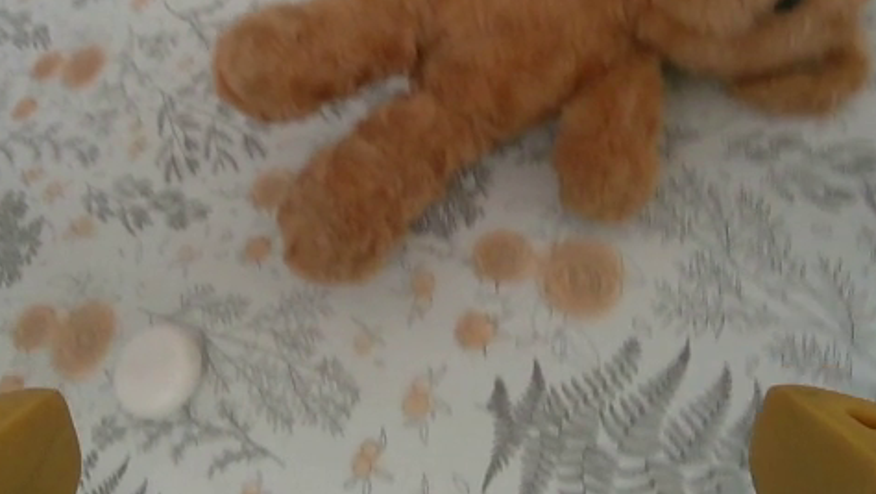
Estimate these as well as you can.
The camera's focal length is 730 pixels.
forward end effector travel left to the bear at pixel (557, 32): 0.258 meters
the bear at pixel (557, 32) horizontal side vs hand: Right
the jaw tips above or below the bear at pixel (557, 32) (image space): Below
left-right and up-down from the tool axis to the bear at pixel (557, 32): Right by 0.067 meters / down by 0.024 meters
